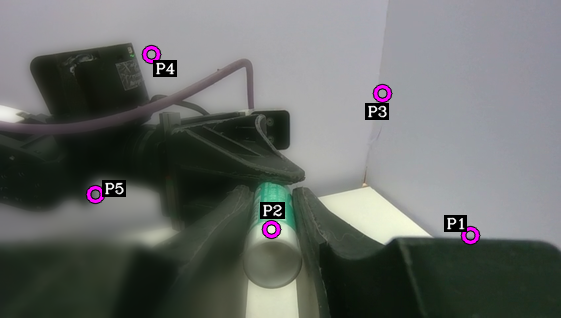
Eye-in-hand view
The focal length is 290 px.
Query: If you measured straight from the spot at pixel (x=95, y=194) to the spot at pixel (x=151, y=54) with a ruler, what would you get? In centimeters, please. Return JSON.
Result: {"value_cm": 32.8}
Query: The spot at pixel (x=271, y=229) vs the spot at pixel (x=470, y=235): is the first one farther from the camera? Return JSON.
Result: {"value": false}
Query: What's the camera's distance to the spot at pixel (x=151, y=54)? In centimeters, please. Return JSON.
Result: {"value_cm": 54.3}
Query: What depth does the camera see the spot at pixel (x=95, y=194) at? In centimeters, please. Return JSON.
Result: {"value_cm": 61.8}
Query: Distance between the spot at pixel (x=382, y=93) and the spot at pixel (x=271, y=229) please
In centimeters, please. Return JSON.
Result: {"value_cm": 72.1}
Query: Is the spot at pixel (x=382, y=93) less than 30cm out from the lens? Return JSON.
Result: {"value": false}
